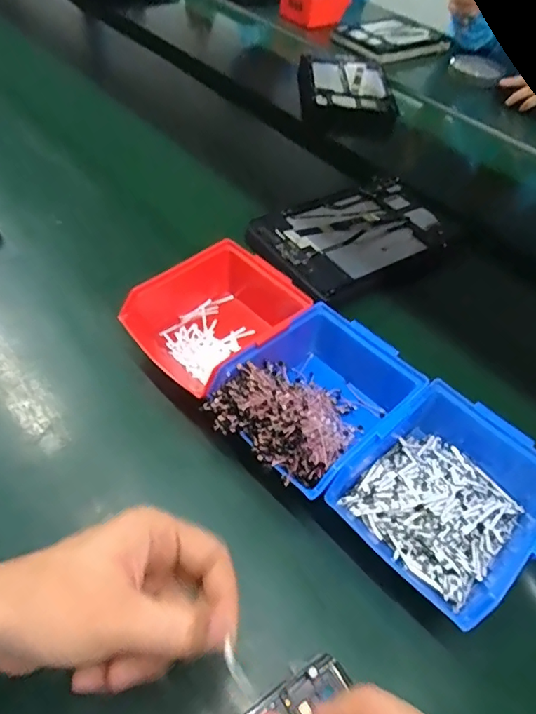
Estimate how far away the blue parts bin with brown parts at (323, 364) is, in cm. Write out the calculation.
Endpoints: (405, 362), (291, 482)
Real size ≈ 13.9 cm
Apparent size = √((405 - 291)² + (482 - 362)²) = 166 px
Focal length ≈ 500 px
Depth = focal length × real size / apparent size = 500 × 13.9 / 166 = 41.9 cm
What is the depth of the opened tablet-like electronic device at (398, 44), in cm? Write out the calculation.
Endpoints: (342, 47), (442, 33)
Real size ≈ 22.5 cm
Apparent size = √((442 - 342)² + (47 - 33)²) = 101 px
Depth = focal length × real size / apparent size = 500 × 22.5 / 101 = 111.4 cm
